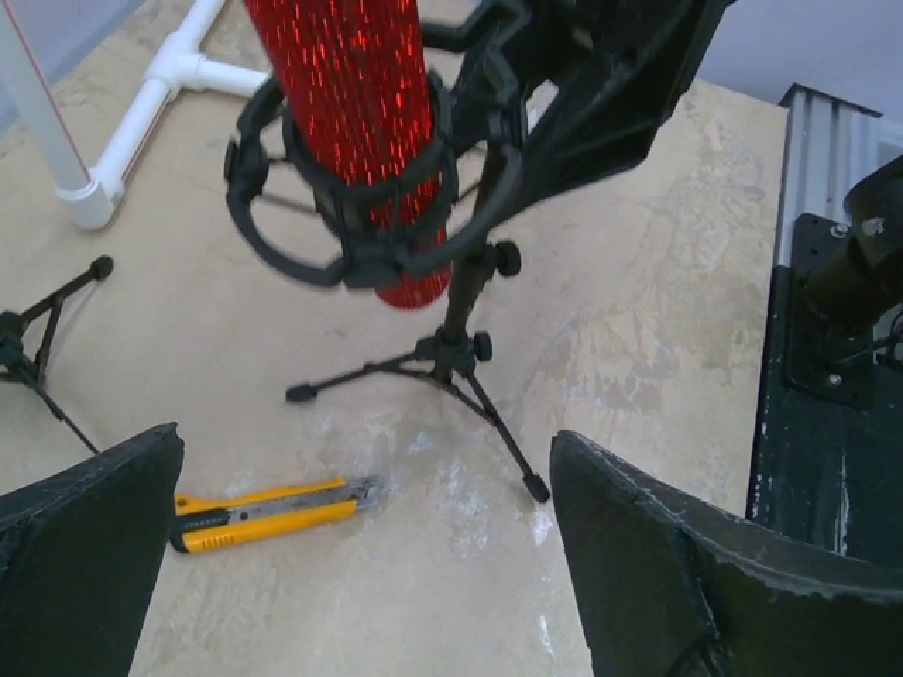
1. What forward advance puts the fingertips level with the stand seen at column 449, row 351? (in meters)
0.177
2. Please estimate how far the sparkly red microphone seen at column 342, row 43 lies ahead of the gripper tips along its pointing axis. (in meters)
0.057
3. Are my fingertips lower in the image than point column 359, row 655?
no
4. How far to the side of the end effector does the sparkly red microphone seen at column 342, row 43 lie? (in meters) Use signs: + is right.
-0.004
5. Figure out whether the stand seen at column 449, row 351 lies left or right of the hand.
right
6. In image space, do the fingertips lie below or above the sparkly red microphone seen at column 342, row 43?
below
